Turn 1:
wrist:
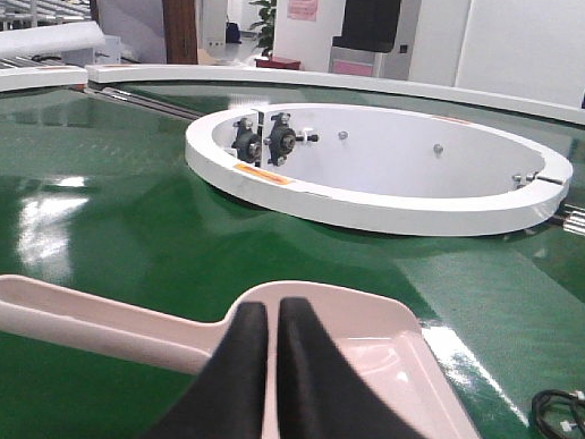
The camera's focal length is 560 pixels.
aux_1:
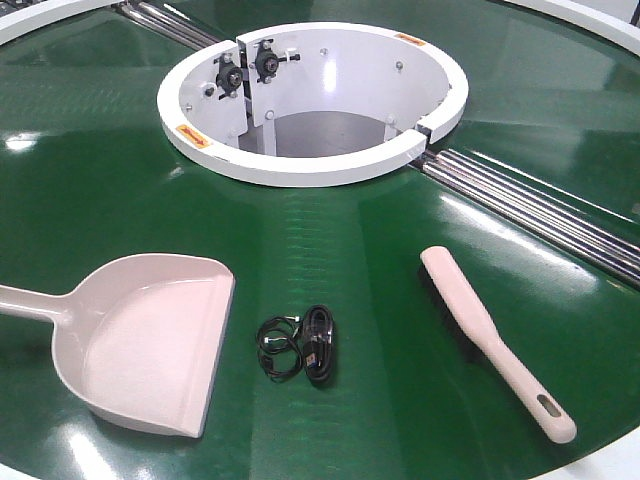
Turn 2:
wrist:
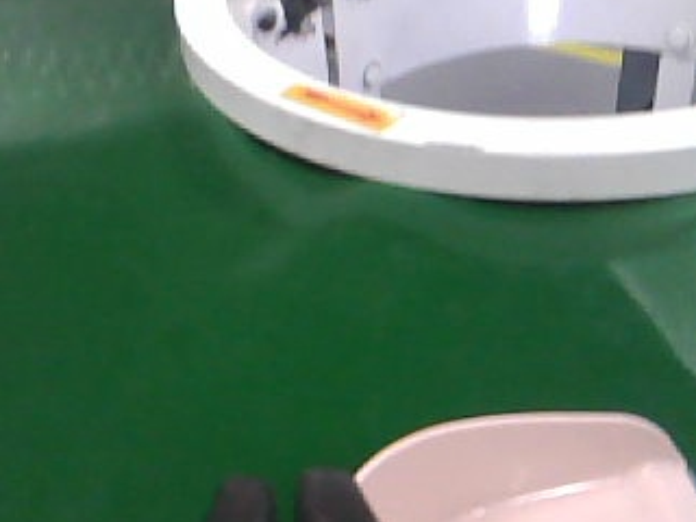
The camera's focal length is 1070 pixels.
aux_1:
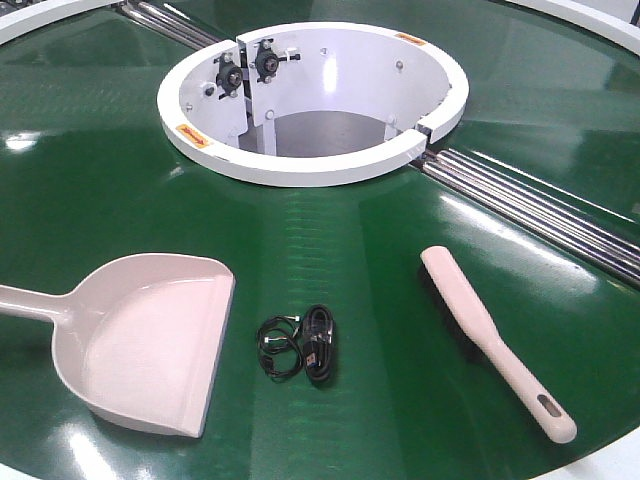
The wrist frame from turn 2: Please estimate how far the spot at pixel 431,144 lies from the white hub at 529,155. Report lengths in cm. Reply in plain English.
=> Best guess: 5.5 cm.
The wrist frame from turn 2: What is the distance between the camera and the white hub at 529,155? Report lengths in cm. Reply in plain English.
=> Looks like 60.2 cm.
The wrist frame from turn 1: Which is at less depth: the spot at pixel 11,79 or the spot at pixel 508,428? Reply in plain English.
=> I'd say the spot at pixel 508,428.
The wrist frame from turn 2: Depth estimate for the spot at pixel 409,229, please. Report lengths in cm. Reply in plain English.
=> Maybe 61.4 cm.
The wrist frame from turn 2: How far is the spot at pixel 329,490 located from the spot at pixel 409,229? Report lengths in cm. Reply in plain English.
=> Around 50.1 cm.
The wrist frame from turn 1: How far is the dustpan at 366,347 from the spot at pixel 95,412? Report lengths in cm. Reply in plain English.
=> I get 19.4 cm.
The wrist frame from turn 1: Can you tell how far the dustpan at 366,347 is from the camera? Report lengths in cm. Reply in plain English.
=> Around 42.4 cm.
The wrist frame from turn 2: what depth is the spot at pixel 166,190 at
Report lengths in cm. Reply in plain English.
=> Depth: 66.3 cm.
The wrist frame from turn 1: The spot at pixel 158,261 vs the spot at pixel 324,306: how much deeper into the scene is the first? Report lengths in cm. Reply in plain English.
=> Depth difference is 10.6 cm.
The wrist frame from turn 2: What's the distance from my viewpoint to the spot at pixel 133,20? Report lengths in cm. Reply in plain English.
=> Estimated at 87.0 cm.
